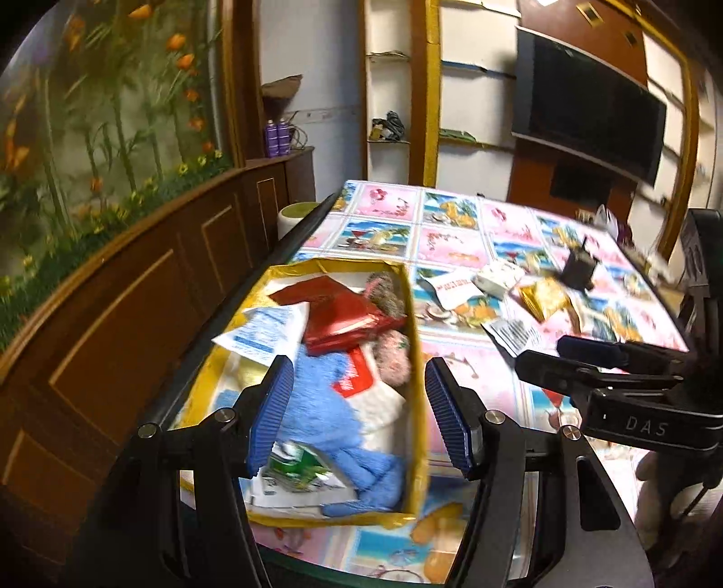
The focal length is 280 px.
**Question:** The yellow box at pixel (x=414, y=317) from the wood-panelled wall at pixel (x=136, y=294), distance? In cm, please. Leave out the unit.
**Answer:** 91.6

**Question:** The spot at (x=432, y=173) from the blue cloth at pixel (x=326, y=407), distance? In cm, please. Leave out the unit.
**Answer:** 160.8

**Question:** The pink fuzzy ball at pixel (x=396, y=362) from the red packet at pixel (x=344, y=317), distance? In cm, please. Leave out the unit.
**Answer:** 6.0

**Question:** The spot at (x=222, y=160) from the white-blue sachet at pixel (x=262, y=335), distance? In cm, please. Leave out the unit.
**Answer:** 123.9

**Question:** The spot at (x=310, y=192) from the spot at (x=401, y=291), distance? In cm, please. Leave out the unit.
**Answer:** 163.5

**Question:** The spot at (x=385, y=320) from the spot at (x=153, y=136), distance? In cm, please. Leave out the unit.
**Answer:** 112.2

